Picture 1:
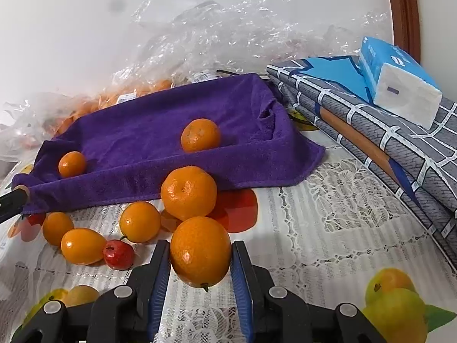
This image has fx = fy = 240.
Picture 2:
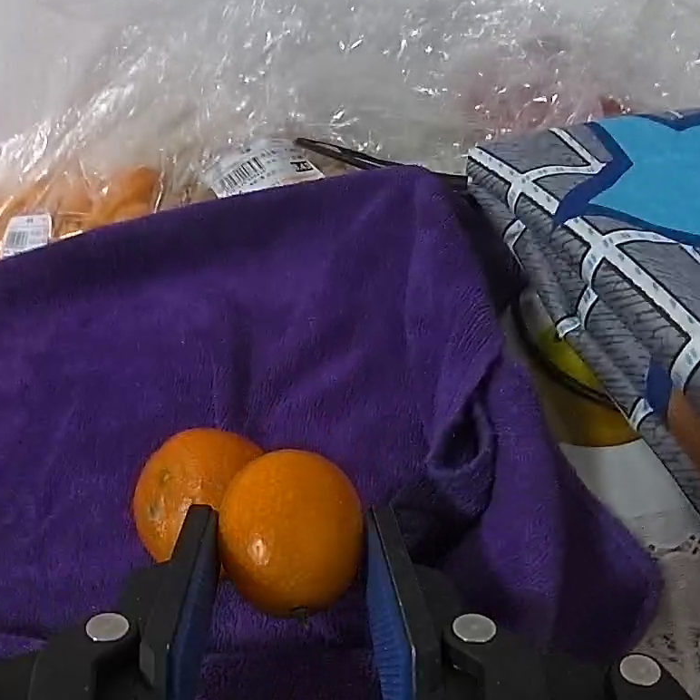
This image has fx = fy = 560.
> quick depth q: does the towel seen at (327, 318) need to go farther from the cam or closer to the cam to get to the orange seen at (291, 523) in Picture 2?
closer
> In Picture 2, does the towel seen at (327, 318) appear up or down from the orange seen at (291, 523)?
up
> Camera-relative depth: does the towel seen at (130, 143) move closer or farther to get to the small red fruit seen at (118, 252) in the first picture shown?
closer
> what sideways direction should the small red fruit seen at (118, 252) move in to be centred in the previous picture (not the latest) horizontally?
right
